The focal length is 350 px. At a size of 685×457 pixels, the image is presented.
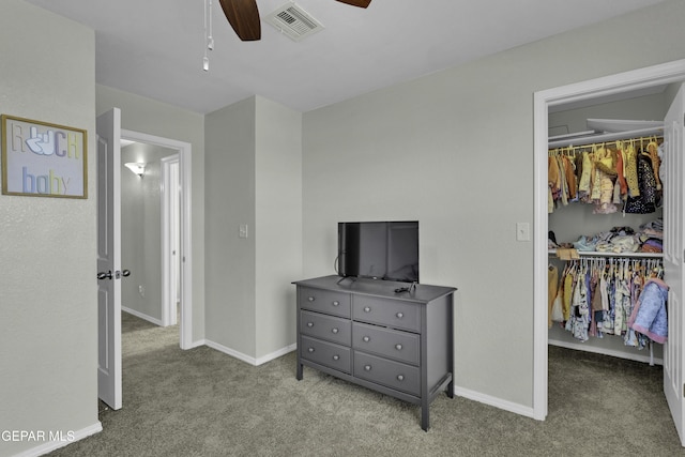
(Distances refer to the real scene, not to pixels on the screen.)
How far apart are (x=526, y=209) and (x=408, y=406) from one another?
5.09 ft

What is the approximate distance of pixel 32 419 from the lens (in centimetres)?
189

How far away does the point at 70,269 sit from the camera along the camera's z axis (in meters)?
2.03

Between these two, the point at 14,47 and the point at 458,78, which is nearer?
the point at 14,47

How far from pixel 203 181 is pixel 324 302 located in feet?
6.41

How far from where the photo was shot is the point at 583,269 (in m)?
3.32

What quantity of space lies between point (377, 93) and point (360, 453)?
267cm

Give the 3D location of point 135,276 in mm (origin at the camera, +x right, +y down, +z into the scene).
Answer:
(-2833, 659, 4750)

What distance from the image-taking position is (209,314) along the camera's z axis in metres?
3.65

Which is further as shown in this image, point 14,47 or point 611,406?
point 611,406

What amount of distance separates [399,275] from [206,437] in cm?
161

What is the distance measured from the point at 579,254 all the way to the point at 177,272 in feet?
15.1

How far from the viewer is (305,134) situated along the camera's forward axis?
358cm

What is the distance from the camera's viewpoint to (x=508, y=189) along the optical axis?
2.35m

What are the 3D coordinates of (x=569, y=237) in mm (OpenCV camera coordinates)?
(2318, 87, 3539)

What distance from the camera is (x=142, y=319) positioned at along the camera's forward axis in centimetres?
459

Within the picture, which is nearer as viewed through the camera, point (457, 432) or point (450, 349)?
point (457, 432)

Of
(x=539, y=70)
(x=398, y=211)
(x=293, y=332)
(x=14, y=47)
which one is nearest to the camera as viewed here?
(x=14, y=47)

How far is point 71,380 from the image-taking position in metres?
2.03

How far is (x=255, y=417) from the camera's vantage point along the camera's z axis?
2275mm

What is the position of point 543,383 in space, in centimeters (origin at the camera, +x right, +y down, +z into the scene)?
(129, 100, 224)

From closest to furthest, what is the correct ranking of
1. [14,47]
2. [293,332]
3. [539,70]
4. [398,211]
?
[14,47] < [539,70] < [398,211] < [293,332]

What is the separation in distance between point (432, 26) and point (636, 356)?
3.42 m
